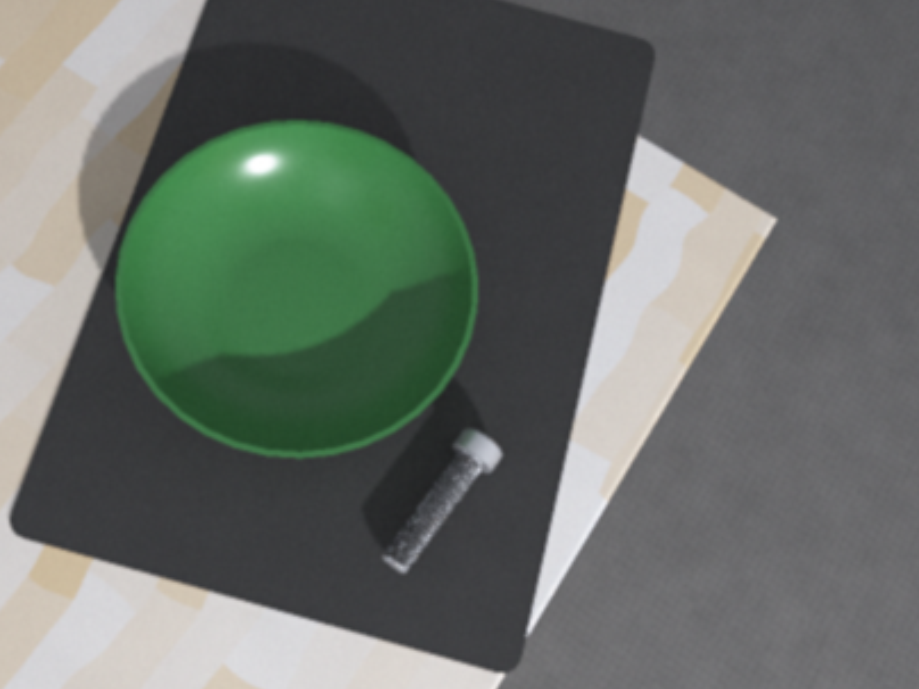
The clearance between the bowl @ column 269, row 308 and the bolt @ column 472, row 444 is 3.0 centimetres.
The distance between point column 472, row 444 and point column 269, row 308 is 13.8 centimetres.
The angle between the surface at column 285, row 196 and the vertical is 60 degrees.
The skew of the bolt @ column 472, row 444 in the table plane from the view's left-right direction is 55 degrees.
